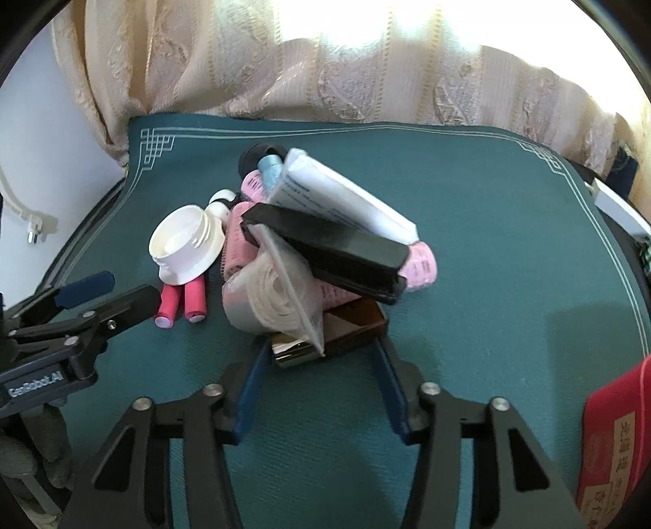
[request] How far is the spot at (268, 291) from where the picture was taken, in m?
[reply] About 0.103 metres.
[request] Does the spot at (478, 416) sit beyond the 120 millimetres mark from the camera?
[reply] No.
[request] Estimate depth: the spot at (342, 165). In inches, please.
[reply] About 9.7 inches.
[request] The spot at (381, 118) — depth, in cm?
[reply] About 32.1 centimetres.
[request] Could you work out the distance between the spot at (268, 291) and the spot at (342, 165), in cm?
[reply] About 19.7 centimetres.
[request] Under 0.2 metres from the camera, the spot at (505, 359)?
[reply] Yes.
